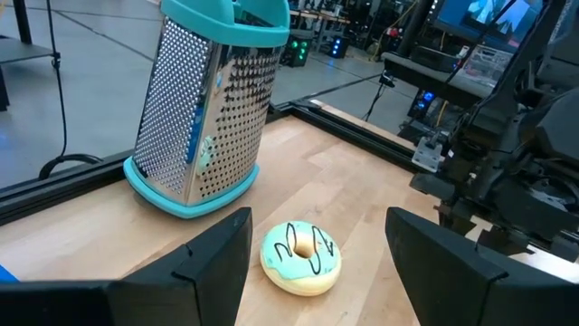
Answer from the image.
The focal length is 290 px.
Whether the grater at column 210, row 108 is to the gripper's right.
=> No.
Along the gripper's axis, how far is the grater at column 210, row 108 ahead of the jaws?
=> 0.160 meters more.
